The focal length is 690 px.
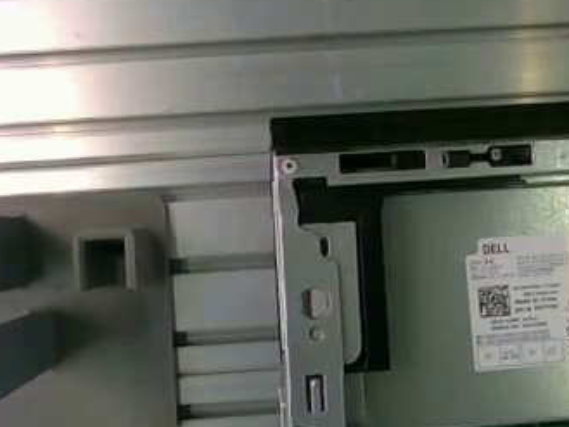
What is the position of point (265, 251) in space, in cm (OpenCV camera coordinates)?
(-1.0, 2.1, 37.8)

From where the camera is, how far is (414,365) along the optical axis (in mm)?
219

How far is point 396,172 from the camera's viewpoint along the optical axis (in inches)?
8.30

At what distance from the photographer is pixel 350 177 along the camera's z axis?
210 millimetres

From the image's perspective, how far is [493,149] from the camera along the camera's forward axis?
0.211m

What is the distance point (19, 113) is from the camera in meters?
0.377

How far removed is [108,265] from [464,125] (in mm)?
213

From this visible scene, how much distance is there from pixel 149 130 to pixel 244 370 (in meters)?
0.142

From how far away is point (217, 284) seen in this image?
377mm

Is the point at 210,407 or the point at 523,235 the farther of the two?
the point at 210,407

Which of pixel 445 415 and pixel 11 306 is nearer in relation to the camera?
pixel 445 415

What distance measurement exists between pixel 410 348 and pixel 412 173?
0.183 ft

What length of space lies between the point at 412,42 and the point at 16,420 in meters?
0.299

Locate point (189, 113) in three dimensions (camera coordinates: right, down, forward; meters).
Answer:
(-0.053, -0.056, 0.378)

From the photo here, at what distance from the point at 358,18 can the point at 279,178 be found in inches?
7.94

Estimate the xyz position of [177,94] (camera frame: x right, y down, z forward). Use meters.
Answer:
(-0.059, -0.066, 0.378)

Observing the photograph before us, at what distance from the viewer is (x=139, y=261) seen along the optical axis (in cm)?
33.8

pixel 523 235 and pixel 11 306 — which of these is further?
pixel 11 306

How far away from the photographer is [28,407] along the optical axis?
36.8cm

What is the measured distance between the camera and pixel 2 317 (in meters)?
0.367

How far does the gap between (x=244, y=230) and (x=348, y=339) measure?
0.583 ft
